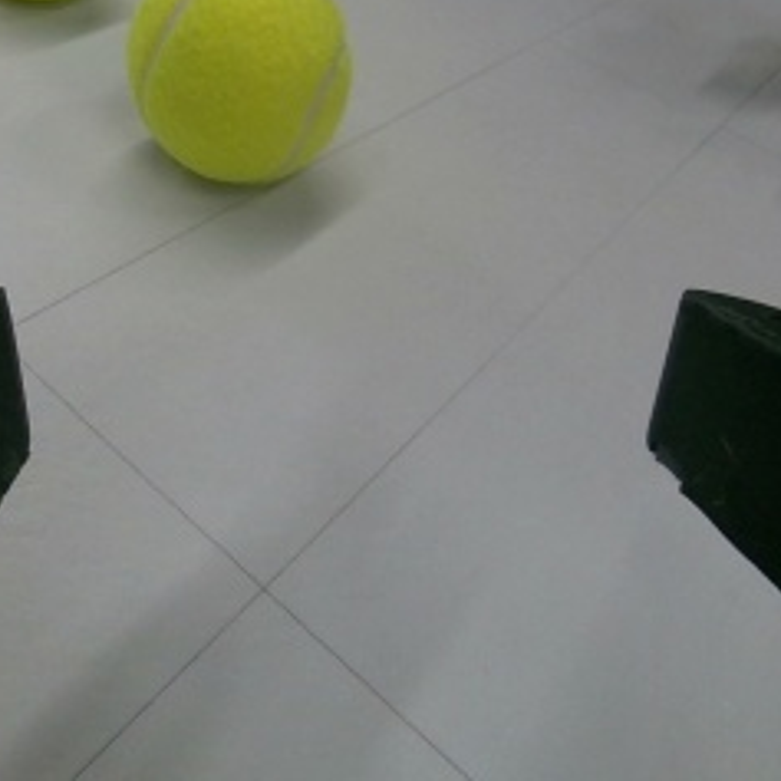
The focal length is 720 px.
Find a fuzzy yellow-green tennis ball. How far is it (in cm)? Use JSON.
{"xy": [238, 51], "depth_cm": 18.5}
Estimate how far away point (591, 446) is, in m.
0.189
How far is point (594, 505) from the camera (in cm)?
17.7
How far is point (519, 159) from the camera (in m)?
0.274
